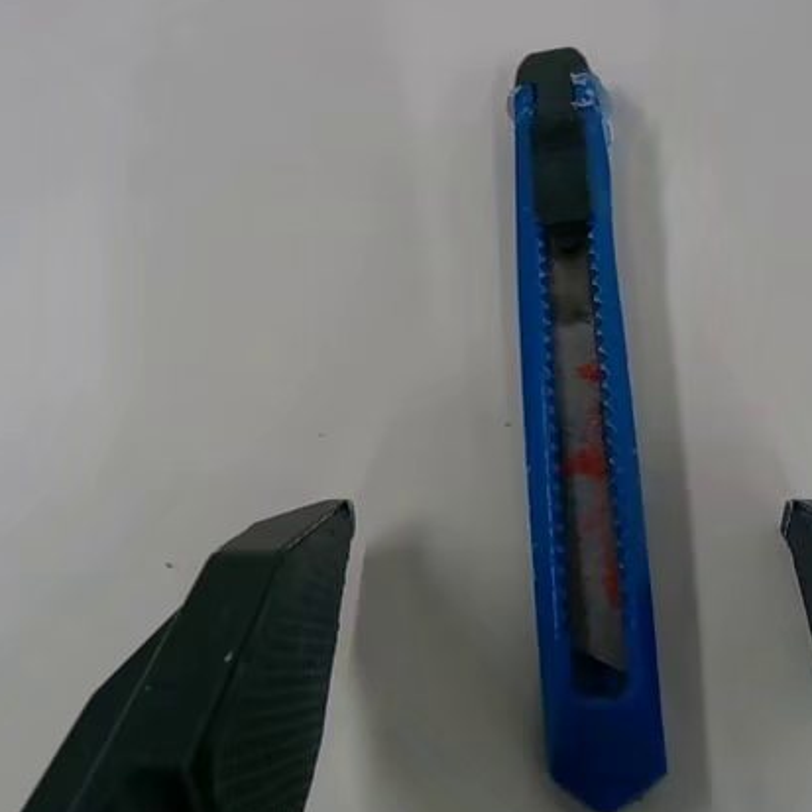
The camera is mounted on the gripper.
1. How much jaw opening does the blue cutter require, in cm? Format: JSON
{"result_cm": 1.5}
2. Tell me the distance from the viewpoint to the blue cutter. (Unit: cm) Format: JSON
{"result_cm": 10.2}
